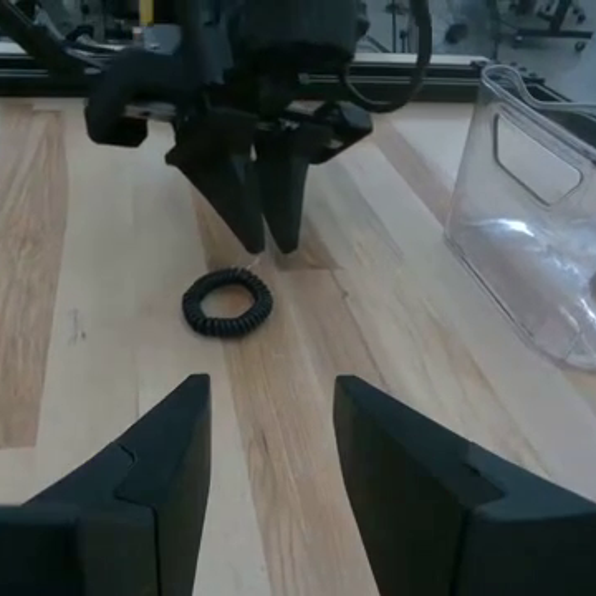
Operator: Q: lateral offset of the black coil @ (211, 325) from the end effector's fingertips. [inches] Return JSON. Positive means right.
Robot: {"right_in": -0.7}
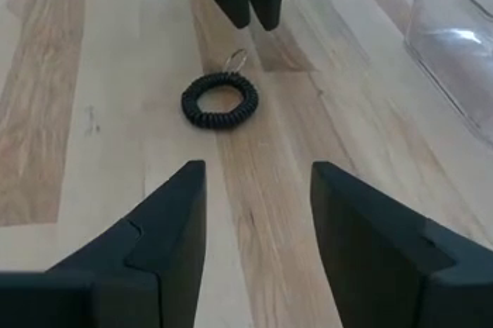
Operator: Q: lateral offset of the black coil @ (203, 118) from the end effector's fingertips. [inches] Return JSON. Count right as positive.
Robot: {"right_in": -0.8}
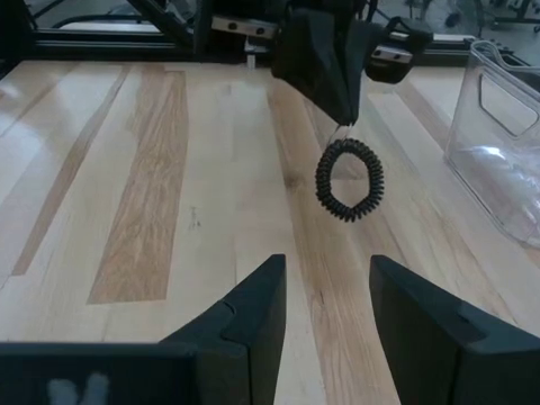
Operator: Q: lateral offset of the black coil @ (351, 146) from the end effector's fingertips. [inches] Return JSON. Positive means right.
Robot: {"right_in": 1.0}
